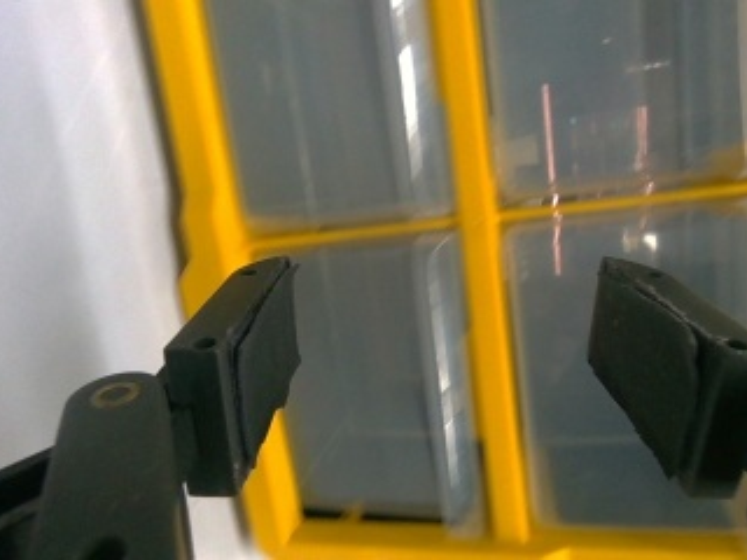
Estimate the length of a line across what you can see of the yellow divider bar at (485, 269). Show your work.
Real span ≈ 1.2 cm
Edges: (466, 272), (503, 267)
Span in pixels = √((503 - 466)² + (272 - 267)²) = 37 px
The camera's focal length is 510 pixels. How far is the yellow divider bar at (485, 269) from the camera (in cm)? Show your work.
Depth = focal length · real span / span in pixels = 510 · 1.2 / 37 = 16.5 cm
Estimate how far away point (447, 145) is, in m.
0.162
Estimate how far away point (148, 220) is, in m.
0.181
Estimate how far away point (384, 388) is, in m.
0.188
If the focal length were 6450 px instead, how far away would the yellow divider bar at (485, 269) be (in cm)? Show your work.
Depth = focal length · real span / span in pixels = 6450 · 1.2 / 37 = 209.2 cm
